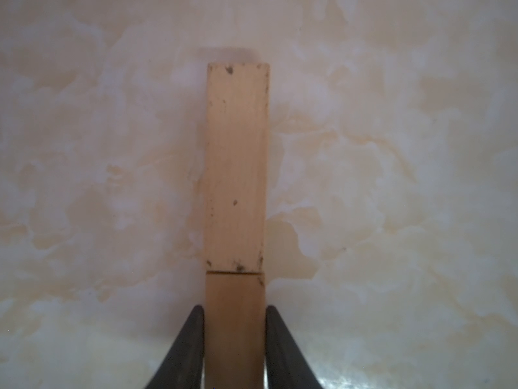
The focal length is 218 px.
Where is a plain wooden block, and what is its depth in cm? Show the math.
Location: (235, 337)
Edges: (204, 330), (264, 330)
Span in the image = 264 - 204 = 60 px
Actual span ≈ 2.2 cm
Distance from the camera = focal length · actual span / span in the image = 218 · 2.2 / 60 = 8.0 cm
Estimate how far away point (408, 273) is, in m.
0.10
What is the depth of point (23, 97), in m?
0.10
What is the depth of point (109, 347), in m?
0.10
